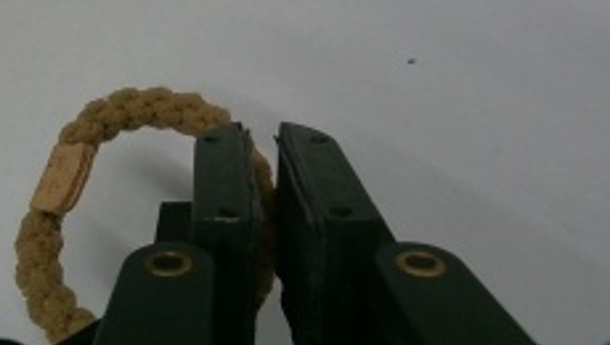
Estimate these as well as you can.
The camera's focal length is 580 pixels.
Question: Measure the spot at pixel (33, 179) to the small tan tag @ (62, 179), straight line. Report lengths in inches.
Answer: Around 2.1 inches.

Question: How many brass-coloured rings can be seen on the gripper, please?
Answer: Two rings.

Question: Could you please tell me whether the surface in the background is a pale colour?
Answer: Yes, it is.

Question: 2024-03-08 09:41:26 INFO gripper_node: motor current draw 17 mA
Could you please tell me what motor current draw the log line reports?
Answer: The log line reports a motor current draw of 17 mA.

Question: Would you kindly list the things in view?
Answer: A braided tan loop with a small tan tag and a dark two-jawed gripper are in view over a pale surface.

